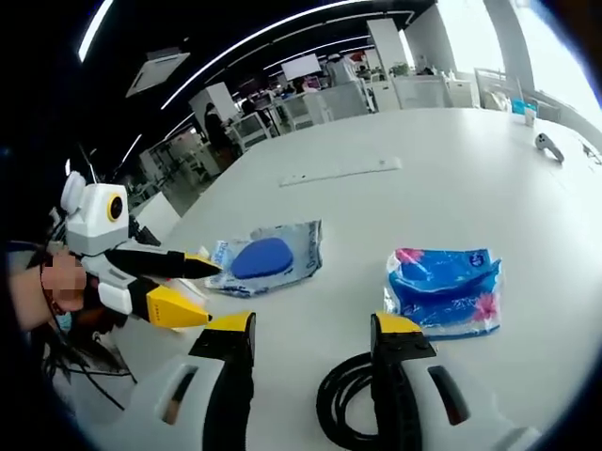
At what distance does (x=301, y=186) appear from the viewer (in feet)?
1.536

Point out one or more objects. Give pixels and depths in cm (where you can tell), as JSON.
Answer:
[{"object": "cable coil", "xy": [343, 403]}, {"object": "long clear ruler", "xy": [340, 171]}, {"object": "pad packet", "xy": [268, 255], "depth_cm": 31.1}, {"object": "tissue pack", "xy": [442, 287], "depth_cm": 15.9}]

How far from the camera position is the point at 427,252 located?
8.41 inches

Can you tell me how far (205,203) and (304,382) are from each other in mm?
675

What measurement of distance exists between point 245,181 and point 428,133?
24.37 inches

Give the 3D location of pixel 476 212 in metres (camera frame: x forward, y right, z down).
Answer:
(0.230, 0.264, -0.026)

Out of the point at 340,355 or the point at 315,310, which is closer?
the point at 340,355

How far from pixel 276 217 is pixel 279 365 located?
0.287m

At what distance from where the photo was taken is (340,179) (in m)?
0.429

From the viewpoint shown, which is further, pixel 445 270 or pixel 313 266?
pixel 313 266

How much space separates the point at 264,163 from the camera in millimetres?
726

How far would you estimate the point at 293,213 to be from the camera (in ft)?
1.291

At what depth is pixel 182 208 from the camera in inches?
128.27

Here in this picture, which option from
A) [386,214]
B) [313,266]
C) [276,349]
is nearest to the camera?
[276,349]

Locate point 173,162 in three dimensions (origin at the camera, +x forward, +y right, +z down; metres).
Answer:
(4.378, -3.820, -1.891)

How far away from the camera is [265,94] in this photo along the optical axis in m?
2.885

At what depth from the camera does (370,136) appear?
1.894 feet

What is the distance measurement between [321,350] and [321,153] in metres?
0.547
